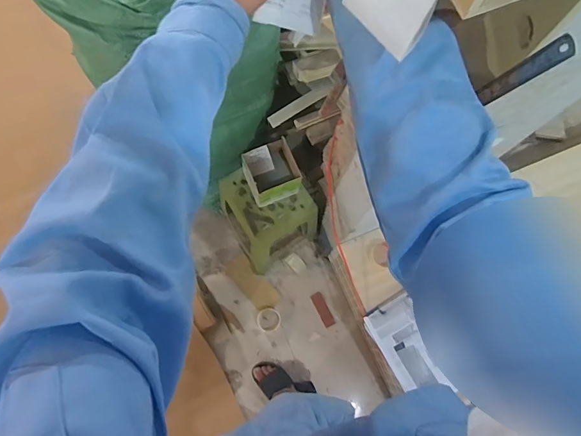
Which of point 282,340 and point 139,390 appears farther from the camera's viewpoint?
point 282,340

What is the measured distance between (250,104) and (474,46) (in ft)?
2.988

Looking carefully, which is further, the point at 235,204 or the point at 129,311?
the point at 235,204

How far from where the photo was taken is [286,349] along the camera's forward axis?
57.48 inches

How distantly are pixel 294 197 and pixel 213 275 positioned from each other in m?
0.474

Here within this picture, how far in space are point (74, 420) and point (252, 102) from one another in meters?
1.166

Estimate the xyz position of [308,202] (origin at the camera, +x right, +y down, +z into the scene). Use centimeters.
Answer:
(5.6, -4.8, 130.2)

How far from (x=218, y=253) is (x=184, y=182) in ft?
4.209

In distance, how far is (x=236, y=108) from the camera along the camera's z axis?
4.142 feet

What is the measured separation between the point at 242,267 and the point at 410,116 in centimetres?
124.3

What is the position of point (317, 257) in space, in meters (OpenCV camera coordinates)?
(0.101, 0.151, 1.552)

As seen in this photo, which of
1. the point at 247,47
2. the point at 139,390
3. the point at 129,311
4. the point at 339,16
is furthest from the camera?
the point at 247,47

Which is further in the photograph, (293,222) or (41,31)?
(41,31)

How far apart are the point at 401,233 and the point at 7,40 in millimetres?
1730

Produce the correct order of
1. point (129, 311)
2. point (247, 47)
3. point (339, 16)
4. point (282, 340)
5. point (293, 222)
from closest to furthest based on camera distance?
point (129, 311), point (339, 16), point (247, 47), point (293, 222), point (282, 340)

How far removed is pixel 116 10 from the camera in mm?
913

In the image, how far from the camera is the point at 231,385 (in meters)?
1.406

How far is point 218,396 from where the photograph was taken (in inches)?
54.41

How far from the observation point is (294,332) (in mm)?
1485

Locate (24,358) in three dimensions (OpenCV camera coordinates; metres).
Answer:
(-0.159, 0.084, 0.232)

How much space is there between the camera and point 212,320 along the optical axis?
1365 mm

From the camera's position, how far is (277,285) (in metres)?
1.532

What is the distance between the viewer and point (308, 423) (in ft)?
1.969
